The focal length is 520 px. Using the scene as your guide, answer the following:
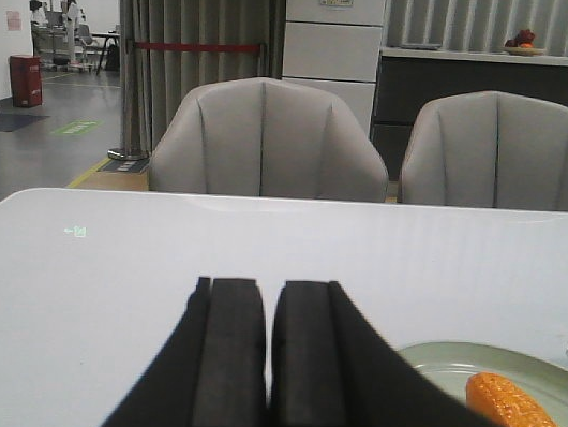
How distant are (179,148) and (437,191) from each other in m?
0.553

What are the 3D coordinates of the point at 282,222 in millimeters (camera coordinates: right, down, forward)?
(-2, 13, 773)

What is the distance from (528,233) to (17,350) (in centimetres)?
68.8

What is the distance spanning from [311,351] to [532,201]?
3.957ft

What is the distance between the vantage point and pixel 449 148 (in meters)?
1.158

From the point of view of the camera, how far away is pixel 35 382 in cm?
41.0

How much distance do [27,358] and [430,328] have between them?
364 mm

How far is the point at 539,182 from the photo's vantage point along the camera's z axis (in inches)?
45.82

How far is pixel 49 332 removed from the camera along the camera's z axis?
47.4cm

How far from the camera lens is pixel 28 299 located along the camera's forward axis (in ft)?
1.716

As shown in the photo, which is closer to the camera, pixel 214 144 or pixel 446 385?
pixel 446 385

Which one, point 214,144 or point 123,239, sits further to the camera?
point 214,144

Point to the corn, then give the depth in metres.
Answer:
(521, 424), 0.341 metres

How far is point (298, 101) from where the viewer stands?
1.137 meters

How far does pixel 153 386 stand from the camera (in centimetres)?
7.8

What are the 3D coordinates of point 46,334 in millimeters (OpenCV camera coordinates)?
(-212, 107, 470)

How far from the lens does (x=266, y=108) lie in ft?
3.753

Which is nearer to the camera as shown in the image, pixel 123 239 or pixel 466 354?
pixel 466 354
